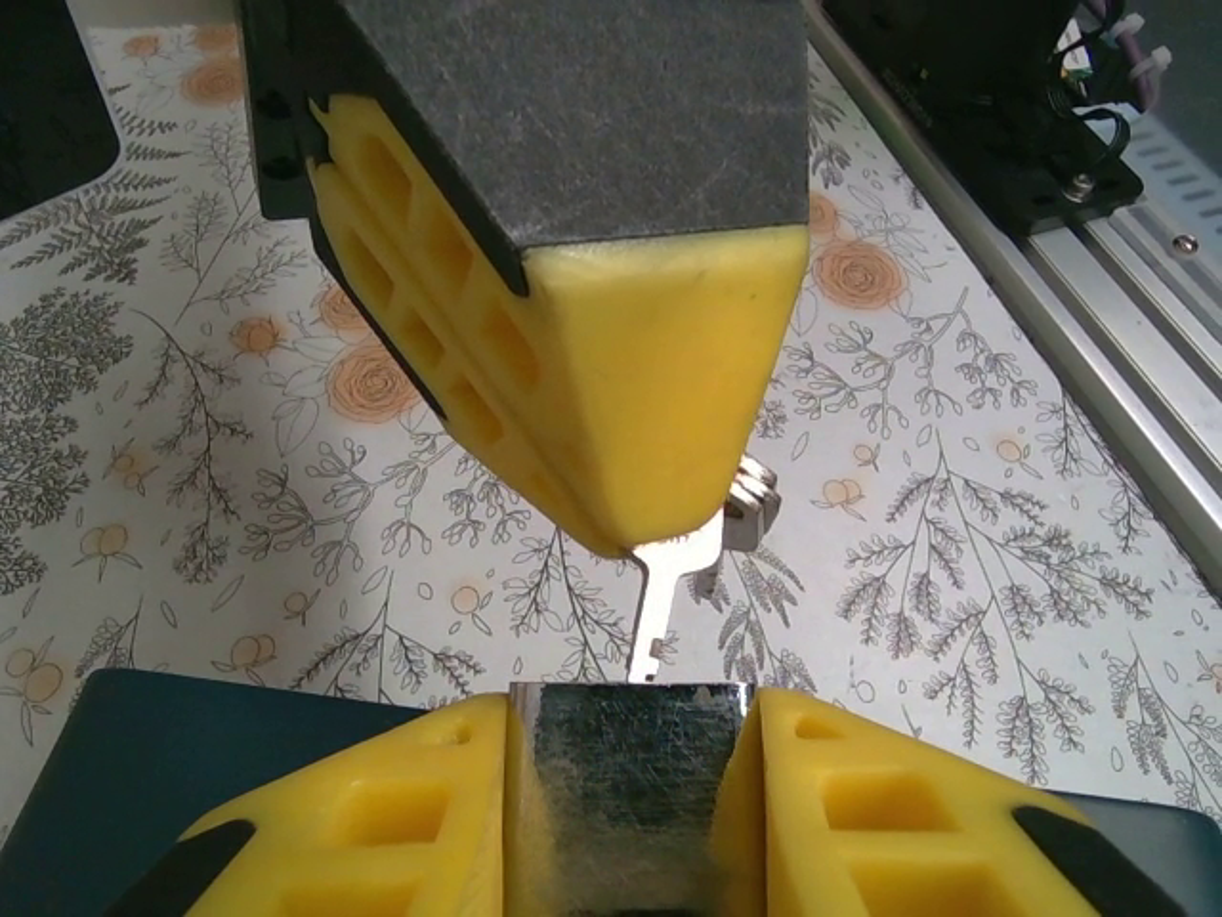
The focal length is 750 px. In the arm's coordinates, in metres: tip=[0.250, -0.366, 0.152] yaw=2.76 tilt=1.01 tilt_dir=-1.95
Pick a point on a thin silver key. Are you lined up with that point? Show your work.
Thin silver key: at (694, 553)
Spot straight below the gripper: (631, 732)
Gap right in the picture ≈ 0.009 m
Gap up in the picture ≈ 0.021 m
Picture right, in the arm's axes = (cos(yaw), sin(yaw)) = (cos(2.76), sin(2.76)) = (-0.928, 0.372)
Picture up, in the arm's axes = (-sin(yaw), cos(yaw)) = (-0.372, -0.928)
Move = gap right × picture right + gap up × picture up = 0.009 × (-0.928, 0.372) + 0.021 × (-0.372, -0.928) = (-0.016, -0.016) m
Goal = tip + move = (0.250, -0.366) + (-0.016, -0.016) = (0.234, -0.382) m
Distance to move = √((-0.016)² + (-0.016)²) = 0.023 m
Lined up (within 0.02 m)? 0.023 ≥ 0.02, so no
